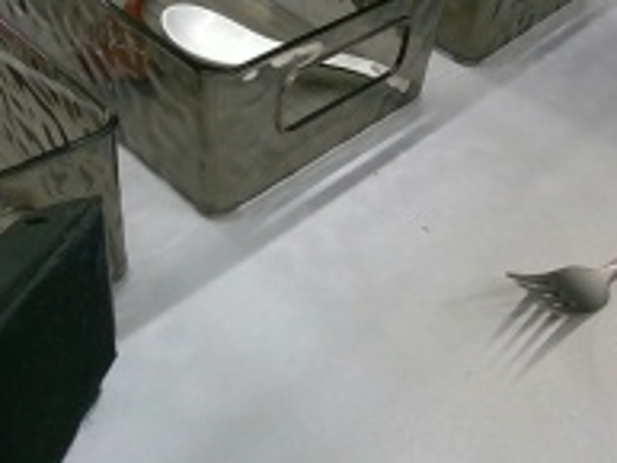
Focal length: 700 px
Operator: What is the depth value of the surface at column 366, row 189? Measure in mm. Leave out the unit.
Robot: 323
Operator: Is the surface at column 602, row 78 located more distant from the camera compared to the surface at column 20, row 403?
Robot: yes
Operator: Does the surface at column 81, row 20 or the surface at column 215, row 20 sit farther from the camera?
Robot: surface at column 215, row 20
Operator: How far are the surface at column 350, row 375 and the surface at column 602, row 78 from each other? Measure in mm. Leave out the unit.
Robot: 263
